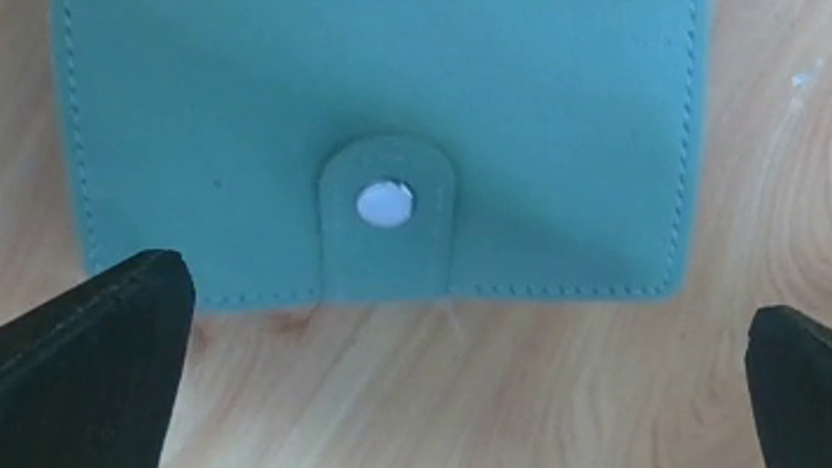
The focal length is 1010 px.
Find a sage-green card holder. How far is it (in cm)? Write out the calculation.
Position in the image: (381, 75)
Edges: (60, 99), (701, 105)
Apparent size = sqrt((701 - 60)^2 + (105 - 99)^2) = 641 px
Real size ≈ 10.2 cm
Distance = focal length * real size / apparent size = 1010 * 10.2 / 641 = 16.1 cm
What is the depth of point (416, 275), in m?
0.17
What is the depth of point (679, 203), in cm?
17.0
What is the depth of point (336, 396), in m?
0.22
